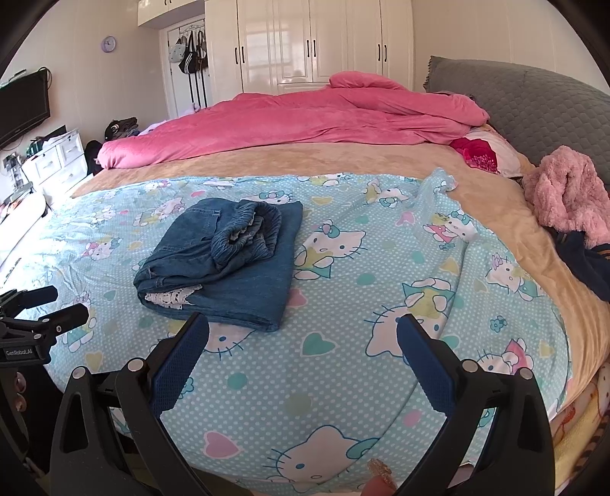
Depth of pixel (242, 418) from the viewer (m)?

About 0.153 m from the camera.

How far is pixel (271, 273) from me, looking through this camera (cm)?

Pixel (271, 273) sits about 25.6 cm away.

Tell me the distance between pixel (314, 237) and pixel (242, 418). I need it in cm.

It comes to 23.8 cm.

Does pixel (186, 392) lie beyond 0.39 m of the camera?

no

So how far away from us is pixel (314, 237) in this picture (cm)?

Around 32.0 cm.

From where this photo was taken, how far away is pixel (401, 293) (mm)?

About 244 mm.

